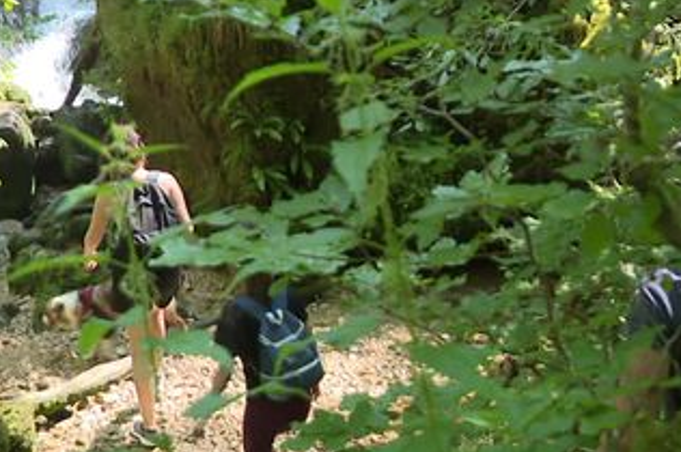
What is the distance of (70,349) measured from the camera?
8073 mm

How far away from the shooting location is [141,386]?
582 centimetres

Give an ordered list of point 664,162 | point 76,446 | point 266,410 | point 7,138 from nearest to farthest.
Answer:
point 664,162 → point 266,410 → point 76,446 → point 7,138

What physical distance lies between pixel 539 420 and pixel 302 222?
1.37ft

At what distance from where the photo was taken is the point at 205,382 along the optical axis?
6746 mm

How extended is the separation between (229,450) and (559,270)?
13.7ft

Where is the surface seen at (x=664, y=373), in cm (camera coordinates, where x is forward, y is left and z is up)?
(179, -55, -25)

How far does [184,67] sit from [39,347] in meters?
2.57

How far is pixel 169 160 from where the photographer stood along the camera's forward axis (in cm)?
912

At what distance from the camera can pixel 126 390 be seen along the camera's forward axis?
6930 millimetres

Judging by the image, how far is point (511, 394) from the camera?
4.87 feet

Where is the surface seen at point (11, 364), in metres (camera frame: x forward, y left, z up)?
(8.08, 2.48, -1.05)

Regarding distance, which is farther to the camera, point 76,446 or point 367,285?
point 76,446

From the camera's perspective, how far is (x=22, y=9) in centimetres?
1607

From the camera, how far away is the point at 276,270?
133 cm

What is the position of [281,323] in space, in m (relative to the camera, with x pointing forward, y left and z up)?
(4.08, 0.23, -0.38)

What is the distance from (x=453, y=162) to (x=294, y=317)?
2357 millimetres

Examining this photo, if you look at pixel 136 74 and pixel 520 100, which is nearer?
pixel 520 100

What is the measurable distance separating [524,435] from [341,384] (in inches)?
204

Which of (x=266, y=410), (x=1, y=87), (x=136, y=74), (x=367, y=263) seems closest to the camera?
(x=367, y=263)

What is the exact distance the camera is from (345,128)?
1.09m

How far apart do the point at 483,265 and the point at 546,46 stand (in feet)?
17.9

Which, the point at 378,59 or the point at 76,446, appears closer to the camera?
the point at 378,59
